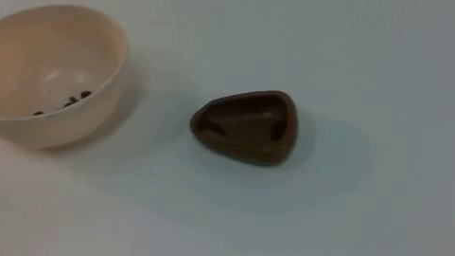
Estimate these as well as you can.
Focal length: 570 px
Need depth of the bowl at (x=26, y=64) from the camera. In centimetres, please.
54.6 centimetres
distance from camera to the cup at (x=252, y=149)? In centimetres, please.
48.2 centimetres
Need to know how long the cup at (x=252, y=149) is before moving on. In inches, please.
3.7 inches
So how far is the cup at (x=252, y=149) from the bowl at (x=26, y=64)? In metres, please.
0.237 metres
